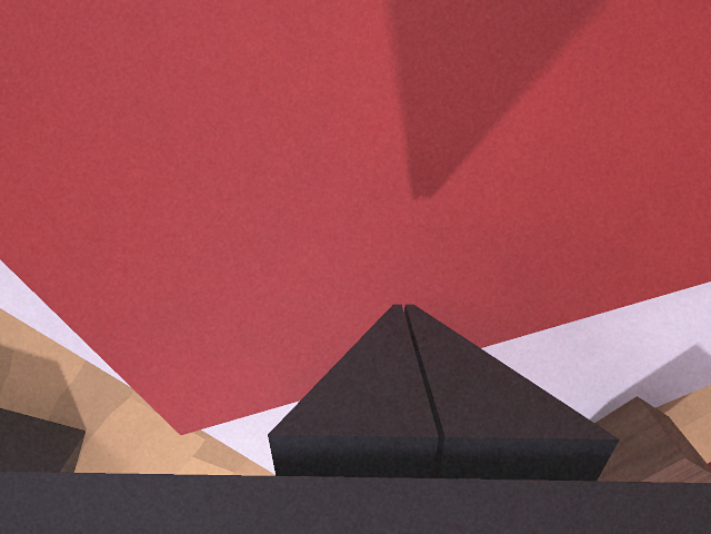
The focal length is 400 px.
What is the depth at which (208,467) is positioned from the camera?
235 millimetres

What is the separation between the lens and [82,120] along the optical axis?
97 millimetres

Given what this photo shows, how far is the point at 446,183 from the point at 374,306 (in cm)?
4.6

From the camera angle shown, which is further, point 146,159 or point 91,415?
point 91,415

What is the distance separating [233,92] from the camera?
3.72 inches

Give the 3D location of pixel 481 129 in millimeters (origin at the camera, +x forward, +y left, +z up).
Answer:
(100, -32, 35)

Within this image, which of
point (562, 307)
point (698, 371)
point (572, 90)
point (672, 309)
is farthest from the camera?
point (698, 371)

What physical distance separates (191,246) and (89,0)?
6.1cm

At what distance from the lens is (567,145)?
0.10 meters

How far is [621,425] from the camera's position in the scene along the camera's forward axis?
0.667ft

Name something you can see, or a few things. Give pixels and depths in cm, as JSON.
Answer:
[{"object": "block", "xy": [650, 447], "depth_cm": 18.8}, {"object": "box", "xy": [343, 176], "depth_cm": 10.6}]

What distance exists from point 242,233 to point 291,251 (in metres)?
0.01

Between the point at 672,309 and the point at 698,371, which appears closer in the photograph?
the point at 672,309

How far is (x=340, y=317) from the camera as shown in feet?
0.43

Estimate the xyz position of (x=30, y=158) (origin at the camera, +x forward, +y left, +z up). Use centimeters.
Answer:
(10.2, 8.4, 2.8)

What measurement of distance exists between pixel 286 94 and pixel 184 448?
0.690 ft

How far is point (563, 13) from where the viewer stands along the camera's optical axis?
0.09 m

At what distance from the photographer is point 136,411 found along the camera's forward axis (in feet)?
0.68
